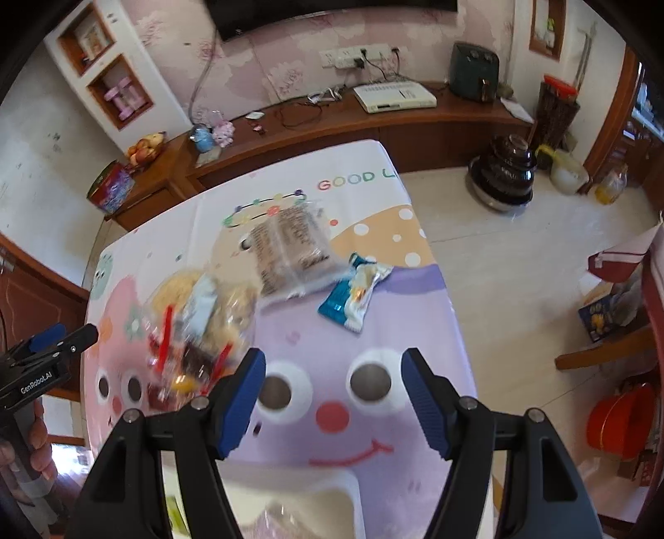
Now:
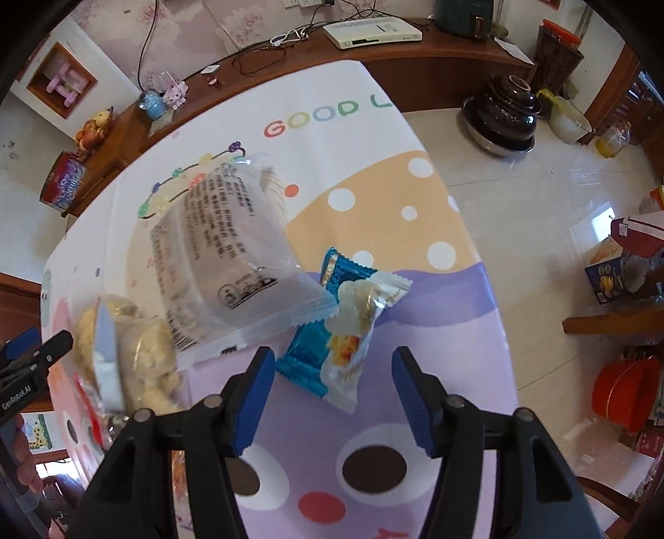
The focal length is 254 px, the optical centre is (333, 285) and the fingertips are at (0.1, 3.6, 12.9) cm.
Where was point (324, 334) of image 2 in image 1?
[348, 287]
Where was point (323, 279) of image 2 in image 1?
[349, 263]
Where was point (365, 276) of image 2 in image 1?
[370, 263]
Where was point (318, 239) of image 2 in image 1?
[347, 247]
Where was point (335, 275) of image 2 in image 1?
[356, 262]
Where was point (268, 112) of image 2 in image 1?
[319, 172]
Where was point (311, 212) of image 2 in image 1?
[344, 234]
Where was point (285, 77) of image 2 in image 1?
[330, 149]
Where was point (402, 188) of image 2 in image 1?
[394, 225]
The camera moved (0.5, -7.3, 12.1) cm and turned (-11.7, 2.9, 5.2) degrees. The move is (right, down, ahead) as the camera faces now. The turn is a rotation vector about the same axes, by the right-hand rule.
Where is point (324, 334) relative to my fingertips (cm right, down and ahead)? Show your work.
Match in image 1: (348, 287)
Lens distortion: small
Corrected for the turn = (348, 287) rotated by (11.7, -2.9, -5.2) degrees = (333, 234)
Shift in y = 234 - 334 = -100 px
Pixels from centre = 234 - 285 = -51 px
Depth = (focal length · move down - pixels from centre · move ahead) / shift = (254 · (-7.3) - (-51) · 12.1) / (-100) = (-1854.2 - (-617.1)) / (-100) = -1237.1 / (-100) = 12.4 cm
Right of the camera = (x - centre x) · depth / focal length = (324 - 333) · 12.4 / 254 = -0.4 cm
Down from the camera = (y - centre y) · depth / focal length = (334 - 285) · 12.4 / 254 = 2.4 cm
Offset = (right, down, depth) - fingertips = (-0.4, 2.4, 12.4) - (0.1, 3.6, 12.9) = (-0.5, -1.2, -0.5) cm
Between the fingers? maybe
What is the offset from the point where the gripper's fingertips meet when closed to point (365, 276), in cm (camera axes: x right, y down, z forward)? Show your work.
Match in image 1: (370, 263)
Lens distortion: small
Corrected for the turn = (370, 263) rotated by (11.7, -2.9, -5.2) degrees = (354, 207)
Shift in y = 207 - 276 = -69 px
Pixels from centre = 207 - 285 = -78 px
Depth = (focal length · move down - pixels from centre · move ahead) / shift = (254 · (-7.3) - (-78) · 12.1) / (-69) = (-1854.2 - (-943.8)) / (-69) = -910.4 / (-69) = 13.2 cm
Right of the camera = (x - centre x) · depth / focal length = (365 - 333) · 13.2 / 254 = 1.7 cm
Down from the camera = (y - centre y) · depth / focal length = (276 - 285) · 13.2 / 254 = -0.5 cm
Offset = (right, down, depth) - fingertips = (1.7, -0.5, 13.2) - (0.1, 3.6, 12.9) = (1.6, -4.1, 0.3) cm
Between the fingers? no
